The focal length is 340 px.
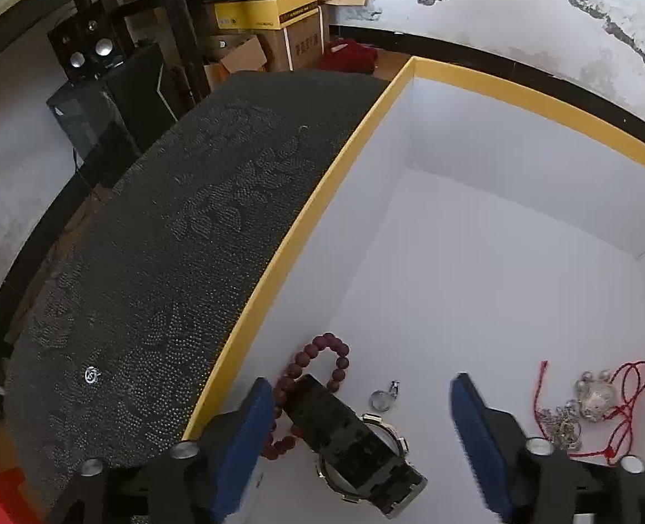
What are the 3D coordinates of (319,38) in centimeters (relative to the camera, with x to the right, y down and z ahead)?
(-3.7, -89.5, 114.9)

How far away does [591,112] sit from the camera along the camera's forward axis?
3.429 ft

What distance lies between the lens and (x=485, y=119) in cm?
20.4

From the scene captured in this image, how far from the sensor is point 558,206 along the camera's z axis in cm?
22.6

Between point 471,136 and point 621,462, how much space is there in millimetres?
227

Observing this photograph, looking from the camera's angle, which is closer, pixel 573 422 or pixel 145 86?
pixel 573 422

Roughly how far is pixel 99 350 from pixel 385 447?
0.737 ft

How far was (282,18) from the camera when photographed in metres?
0.888

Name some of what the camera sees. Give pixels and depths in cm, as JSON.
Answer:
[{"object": "yellow-rimmed box", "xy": [568, 118], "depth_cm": 16.7}, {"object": "watch", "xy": [368, 452], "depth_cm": 12.2}]

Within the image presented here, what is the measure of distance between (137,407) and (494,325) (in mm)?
249

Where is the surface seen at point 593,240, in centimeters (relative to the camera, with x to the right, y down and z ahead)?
(22.8, -2.4, 22.4)

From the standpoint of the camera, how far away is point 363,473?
11.8 centimetres

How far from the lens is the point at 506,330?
197mm

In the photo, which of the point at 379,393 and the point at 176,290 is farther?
the point at 176,290

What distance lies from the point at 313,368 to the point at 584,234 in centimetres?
24.6

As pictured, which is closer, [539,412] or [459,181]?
[539,412]

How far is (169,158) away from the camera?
327mm

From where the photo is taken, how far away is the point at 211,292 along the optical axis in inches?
9.29
